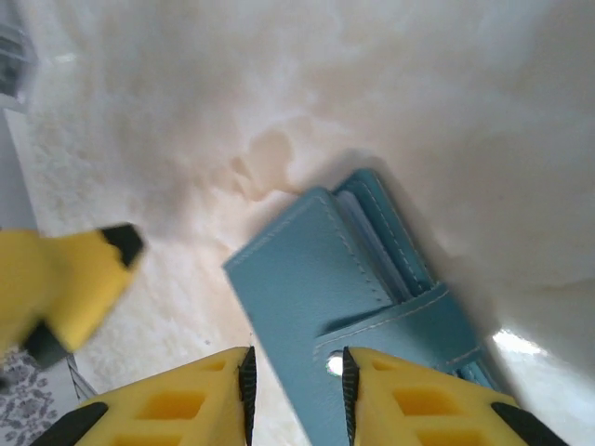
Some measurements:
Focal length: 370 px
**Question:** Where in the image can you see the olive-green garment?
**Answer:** I'd need a view that shows the olive-green garment, and this one doesn't.

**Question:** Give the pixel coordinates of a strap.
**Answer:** (409, 316)

